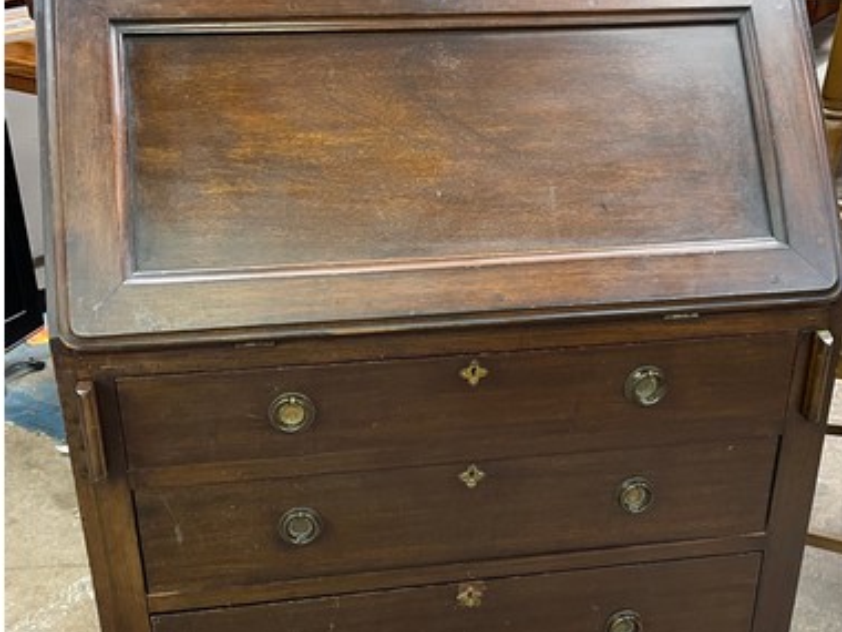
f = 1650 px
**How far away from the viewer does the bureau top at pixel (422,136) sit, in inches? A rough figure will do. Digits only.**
64

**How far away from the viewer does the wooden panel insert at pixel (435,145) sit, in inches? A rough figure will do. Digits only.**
64

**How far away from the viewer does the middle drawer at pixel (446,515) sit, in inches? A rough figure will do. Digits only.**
66

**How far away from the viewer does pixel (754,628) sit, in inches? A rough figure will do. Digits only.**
72

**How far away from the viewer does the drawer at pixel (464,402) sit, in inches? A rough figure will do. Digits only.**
63

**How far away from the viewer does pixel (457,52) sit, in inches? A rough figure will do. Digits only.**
65

